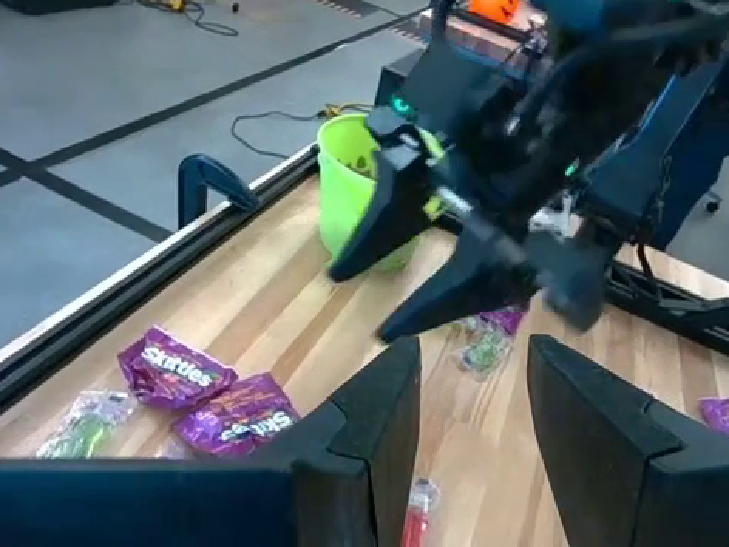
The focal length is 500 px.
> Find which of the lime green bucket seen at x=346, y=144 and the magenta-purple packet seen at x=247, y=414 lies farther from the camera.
the lime green bucket
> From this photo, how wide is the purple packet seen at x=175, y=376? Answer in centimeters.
about 7.3 centimeters
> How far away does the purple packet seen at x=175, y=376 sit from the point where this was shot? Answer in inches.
about 14.6 inches
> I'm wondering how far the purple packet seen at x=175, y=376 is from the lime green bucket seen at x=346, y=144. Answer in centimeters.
about 29.9 centimeters
